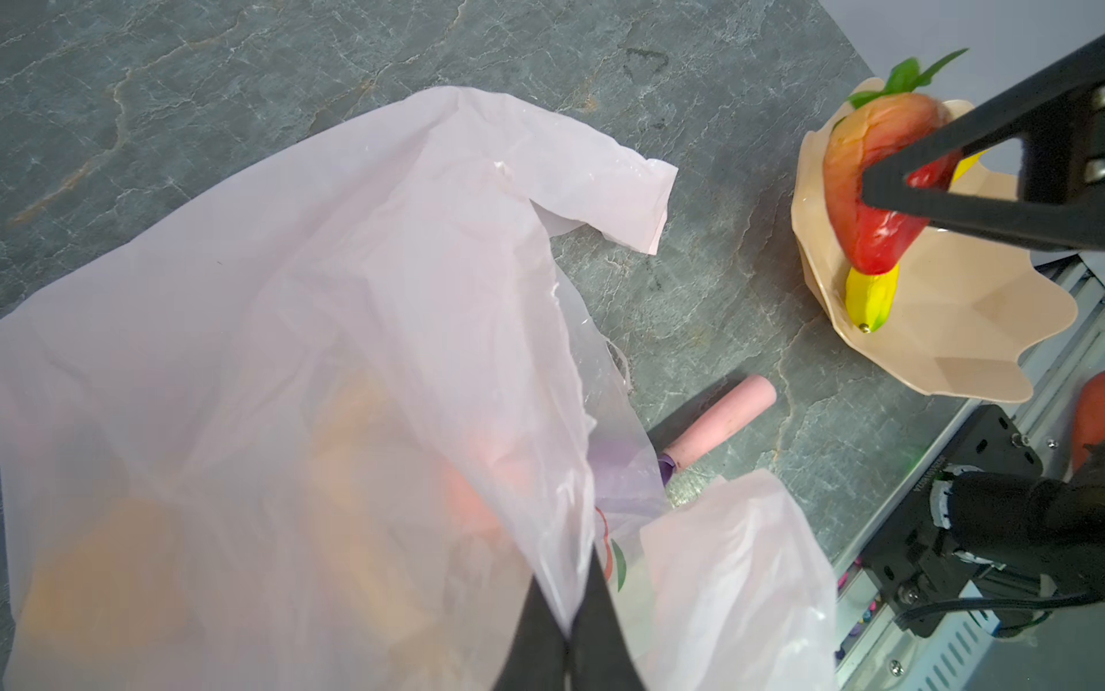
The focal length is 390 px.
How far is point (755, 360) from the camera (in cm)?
32.1
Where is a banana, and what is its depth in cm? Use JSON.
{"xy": [869, 291], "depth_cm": 29.0}
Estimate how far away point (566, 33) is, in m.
0.347
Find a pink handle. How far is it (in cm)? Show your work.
Location: (750, 399)
Edges: (672, 460), (769, 383)
Size in pixels = √((769 − 672)² + (460 − 383)²) = 124 px
Real size ≈ 9.3 cm
Distance from the camera = focal length × real size ÷ size in pixels = 390 × 9.3 ÷ 124 = 29.3 cm
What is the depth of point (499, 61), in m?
0.328
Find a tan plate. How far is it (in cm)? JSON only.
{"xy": [976, 306], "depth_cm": 33.2}
